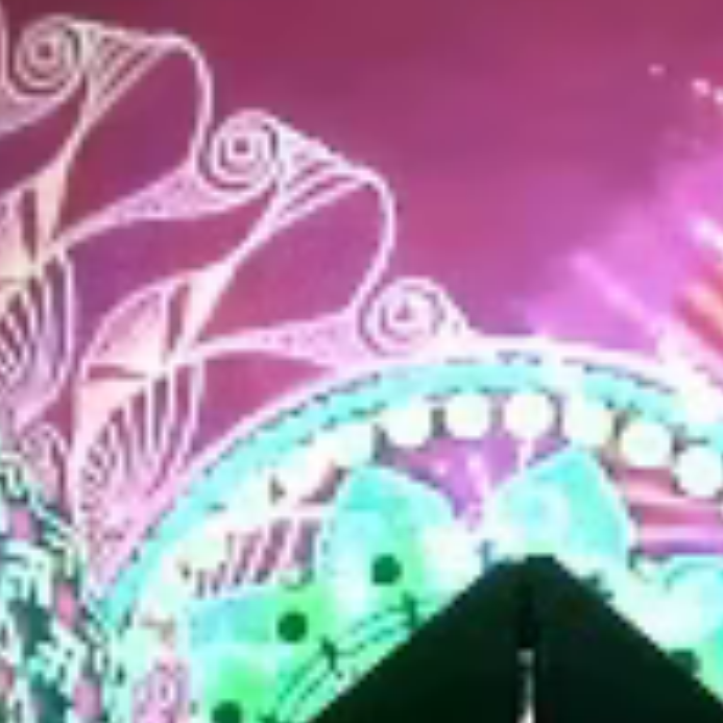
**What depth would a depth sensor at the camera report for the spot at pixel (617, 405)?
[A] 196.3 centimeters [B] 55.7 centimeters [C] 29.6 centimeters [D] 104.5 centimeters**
B

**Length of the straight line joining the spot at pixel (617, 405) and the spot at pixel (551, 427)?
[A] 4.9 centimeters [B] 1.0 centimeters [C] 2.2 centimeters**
C

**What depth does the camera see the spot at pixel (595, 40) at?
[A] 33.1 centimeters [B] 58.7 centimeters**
B

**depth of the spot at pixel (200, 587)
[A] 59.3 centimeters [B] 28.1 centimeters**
A

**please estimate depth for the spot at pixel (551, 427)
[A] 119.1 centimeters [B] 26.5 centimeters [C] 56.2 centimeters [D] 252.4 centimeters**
C

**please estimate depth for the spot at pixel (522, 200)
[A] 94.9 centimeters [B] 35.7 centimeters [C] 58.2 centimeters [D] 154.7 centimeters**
C

